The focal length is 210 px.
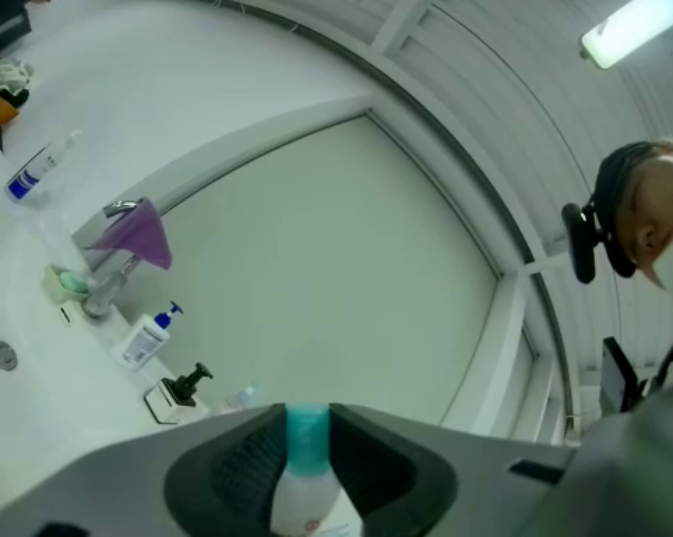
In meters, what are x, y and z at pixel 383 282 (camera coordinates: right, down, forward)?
(0.213, 0.061, 0.954)

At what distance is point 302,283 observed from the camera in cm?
77.5

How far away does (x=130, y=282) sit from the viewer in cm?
50.2

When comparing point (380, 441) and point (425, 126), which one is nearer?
point (380, 441)

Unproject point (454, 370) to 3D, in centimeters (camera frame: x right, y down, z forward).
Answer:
(66.9, 53.8, 101.3)

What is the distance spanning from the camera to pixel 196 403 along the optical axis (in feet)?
1.063

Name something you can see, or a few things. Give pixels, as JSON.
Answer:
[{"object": "small bottle", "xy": [314, 525]}]

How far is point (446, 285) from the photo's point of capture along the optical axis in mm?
1167

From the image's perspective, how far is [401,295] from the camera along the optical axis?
3.216 feet

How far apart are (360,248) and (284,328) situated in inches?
19.35

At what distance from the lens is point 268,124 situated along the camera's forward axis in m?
0.787

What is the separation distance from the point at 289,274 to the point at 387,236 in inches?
21.61

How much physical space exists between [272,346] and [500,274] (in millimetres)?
1798

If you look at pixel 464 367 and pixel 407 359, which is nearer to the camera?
pixel 407 359

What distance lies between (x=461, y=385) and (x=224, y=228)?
1.422 metres

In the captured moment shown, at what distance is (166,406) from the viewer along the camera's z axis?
255 millimetres

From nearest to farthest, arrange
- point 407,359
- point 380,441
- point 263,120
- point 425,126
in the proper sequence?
1. point 380,441
2. point 263,120
3. point 407,359
4. point 425,126

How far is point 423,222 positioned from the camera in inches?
49.04
